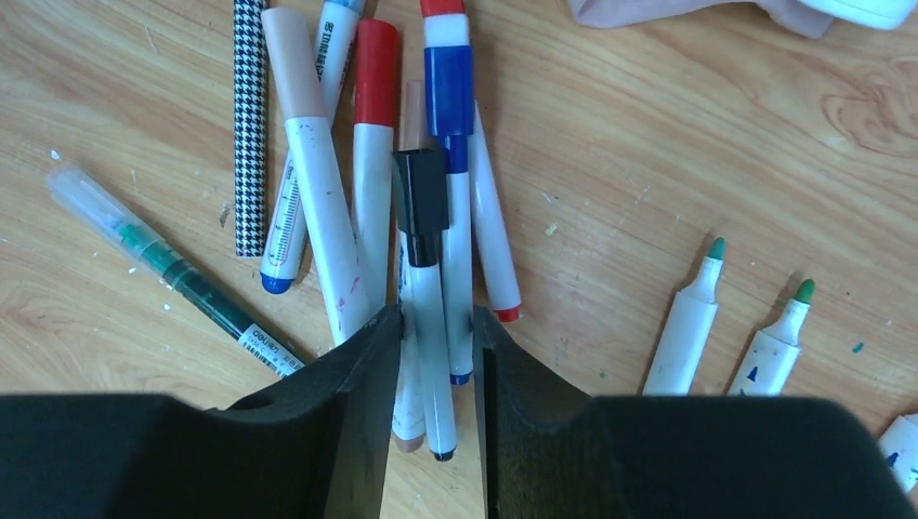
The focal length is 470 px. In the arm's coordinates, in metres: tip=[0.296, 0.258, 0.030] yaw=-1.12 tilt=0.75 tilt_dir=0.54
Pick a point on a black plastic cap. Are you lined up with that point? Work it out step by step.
Black plastic cap: at (420, 195)
Where the gripper would land if lowered straight down: (436, 317)
Offset right in the picture ≈ -0.002 m
Offset up in the picture ≈ 0.039 m
Picture right, in the arm's axes = (cos(yaw), sin(yaw)) = (cos(-1.12), sin(-1.12)) = (0.436, -0.900)
Picture up, in the arm's axes = (-sin(yaw), cos(yaw)) = (0.900, 0.436)
Move = offset right × picture right + offset up × picture up = -0.002 × (0.436, -0.900) + 0.039 × (0.900, 0.436) = (0.034, 0.019) m
Goal = tip + move = (0.296, 0.258) + (0.034, 0.019) = (0.330, 0.277) m
Length of the move = √(0.034² + 0.019²) = 0.039 m
Lined up (within 0.02 m)? 0.039 ≥ 0.02, so no
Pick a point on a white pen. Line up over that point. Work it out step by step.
White pen: at (427, 287)
Where the gripper would land if lowered straight down: (436, 317)
Offset right in the picture ≈ -0.002 m
Offset up in the picture ≈ 0.012 m
Picture right, in the arm's axes = (cos(yaw), sin(yaw)) = (cos(-1.12), sin(-1.12)) = (0.436, -0.900)
Picture up, in the arm's axes = (-sin(yaw), cos(yaw)) = (0.900, 0.436)
Move = offset right × picture right + offset up × picture up = -0.002 × (0.436, -0.900) + 0.012 × (0.900, 0.436) = (0.010, 0.007) m
Goal = tip + move = (0.296, 0.258) + (0.010, 0.007) = (0.306, 0.265) m
Length of the move = √(0.010² + 0.007²) = 0.012 m
Lined up to begin with (within 0.02 m)? 0.012 < 0.02, so yes
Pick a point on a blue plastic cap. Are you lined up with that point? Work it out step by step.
Blue plastic cap: at (448, 92)
Where the gripper would land if lowered straight down: (436, 317)
Offset right in the picture ≈ 0.005 m
Offset up in the picture ≈ 0.066 m
Picture right, in the arm's axes = (cos(yaw), sin(yaw)) = (cos(-1.12), sin(-1.12)) = (0.436, -0.900)
Picture up, in the arm's axes = (-sin(yaw), cos(yaw)) = (0.900, 0.436)
Move = offset right × picture right + offset up × picture up = 0.005 × (0.436, -0.900) + 0.066 × (0.900, 0.436) = (0.062, 0.024) m
Goal = tip + move = (0.296, 0.258) + (0.062, 0.024) = (0.358, 0.282) m
Length of the move = √(0.062² + 0.024²) = 0.066 m
Lined up (within 0.02 m)? 0.066 ≥ 0.02, so no
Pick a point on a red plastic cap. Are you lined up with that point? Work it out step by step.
Red plastic cap: at (377, 70)
Where the gripper would land if lowered straight down: (436, 317)
Offset right in the picture ≈ -0.018 m
Offset up in the picture ≈ 0.076 m
Picture right, in the arm's axes = (cos(yaw), sin(yaw)) = (cos(-1.12), sin(-1.12)) = (0.436, -0.900)
Picture up, in the arm's axes = (-sin(yaw), cos(yaw)) = (0.900, 0.436)
Move = offset right × picture right + offset up × picture up = -0.018 × (0.436, -0.900) + 0.076 × (0.900, 0.436) = (0.061, 0.049) m
Goal = tip + move = (0.296, 0.258) + (0.061, 0.049) = (0.357, 0.307) m
Length of the move = √(0.061² + 0.049²) = 0.078 m
Lined up (within 0.02 m)? 0.078 ≥ 0.02, so no
